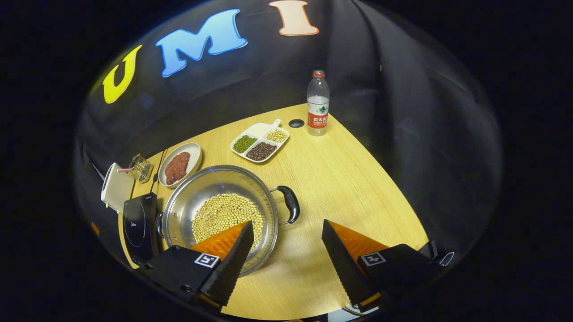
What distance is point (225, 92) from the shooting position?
1.510 ft

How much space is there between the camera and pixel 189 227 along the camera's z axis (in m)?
0.259

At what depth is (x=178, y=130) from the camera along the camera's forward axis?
497mm

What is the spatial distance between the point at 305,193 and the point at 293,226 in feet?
0.277

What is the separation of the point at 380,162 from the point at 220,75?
0.894 meters

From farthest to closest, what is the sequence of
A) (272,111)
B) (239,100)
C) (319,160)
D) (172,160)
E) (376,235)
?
1. (272,111)
2. (239,100)
3. (172,160)
4. (319,160)
5. (376,235)

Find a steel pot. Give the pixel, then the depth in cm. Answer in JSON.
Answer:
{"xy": [193, 197], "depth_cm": 29.8}

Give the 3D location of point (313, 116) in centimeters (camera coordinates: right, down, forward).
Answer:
(7.3, -15.4, 38.3)

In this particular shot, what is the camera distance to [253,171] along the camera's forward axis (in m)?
0.370

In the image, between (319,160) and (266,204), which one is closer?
(266,204)

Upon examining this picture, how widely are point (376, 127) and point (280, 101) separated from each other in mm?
504

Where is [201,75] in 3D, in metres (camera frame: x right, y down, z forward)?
(-0.324, -0.383, 0.364)

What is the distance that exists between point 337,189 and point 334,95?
50.2 cm

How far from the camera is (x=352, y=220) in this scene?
249mm

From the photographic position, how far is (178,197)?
0.271 metres

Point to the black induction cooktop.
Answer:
[136, 223]

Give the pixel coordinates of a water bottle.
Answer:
[318, 103]

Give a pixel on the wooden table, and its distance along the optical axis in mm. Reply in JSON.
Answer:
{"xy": [358, 178], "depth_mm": 313}

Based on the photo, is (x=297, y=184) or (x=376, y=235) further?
(x=297, y=184)

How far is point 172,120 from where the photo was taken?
449 millimetres

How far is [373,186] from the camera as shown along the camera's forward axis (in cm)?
29.2
